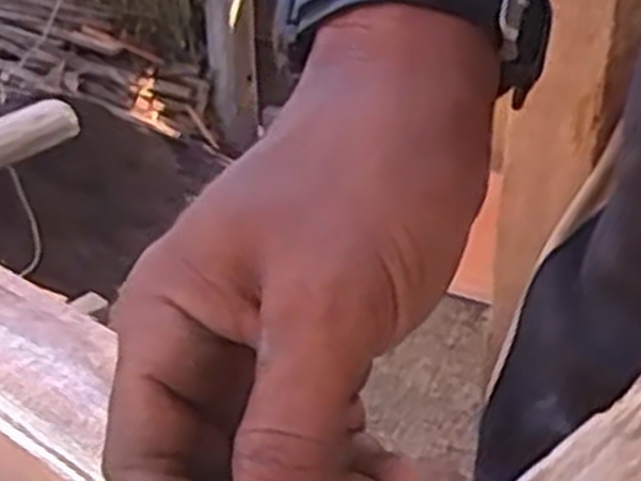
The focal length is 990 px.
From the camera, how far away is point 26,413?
343mm

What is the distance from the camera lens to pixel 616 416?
0.312 meters

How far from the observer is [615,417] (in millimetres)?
311

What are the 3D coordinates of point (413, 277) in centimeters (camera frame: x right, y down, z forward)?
(1.9, 0.8, 22.0)

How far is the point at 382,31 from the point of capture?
0.788 feet

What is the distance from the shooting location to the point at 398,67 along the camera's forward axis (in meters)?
0.236

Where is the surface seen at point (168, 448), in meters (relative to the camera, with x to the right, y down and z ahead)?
(-0.036, 0.050, 0.231)

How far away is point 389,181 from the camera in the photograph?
0.221 m

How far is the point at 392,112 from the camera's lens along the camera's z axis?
0.230m

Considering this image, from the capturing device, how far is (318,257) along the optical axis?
214mm

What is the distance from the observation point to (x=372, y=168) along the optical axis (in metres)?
0.222
